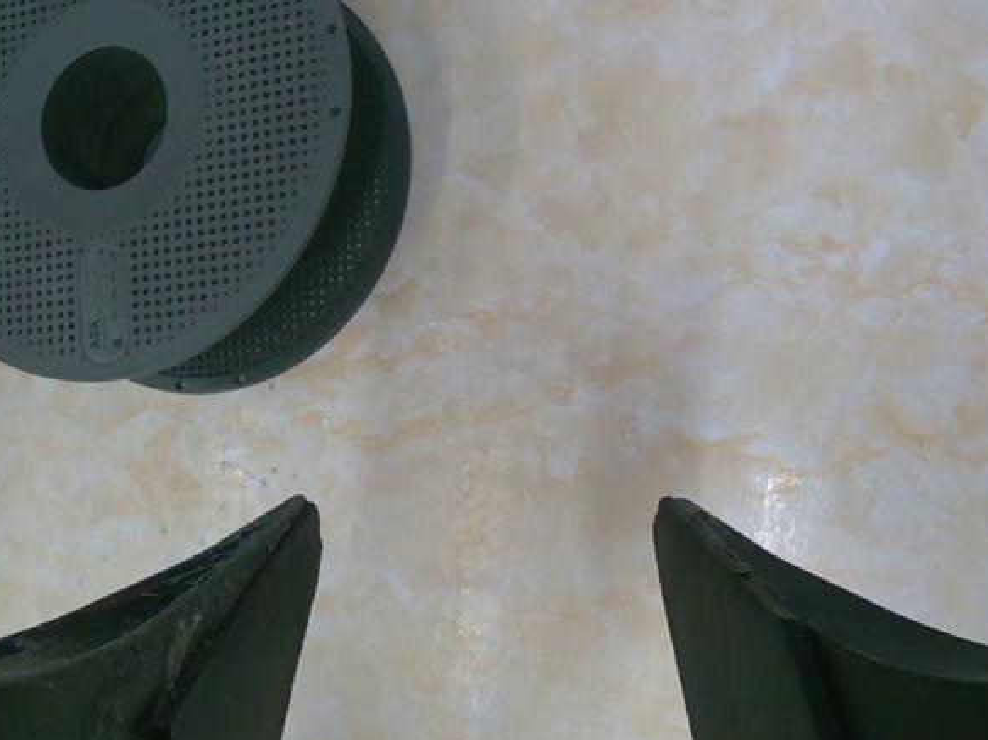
### How far do I shift left or right to line up with the black round spool at (99,261)?
A) right 5.8 inches
B) left 5.8 inches
B) left 5.8 inches

### Would a 3 inches advance of the TCP along its approach vector fall short of the black round spool at (99,261)?
A) No
B) Yes
B) Yes

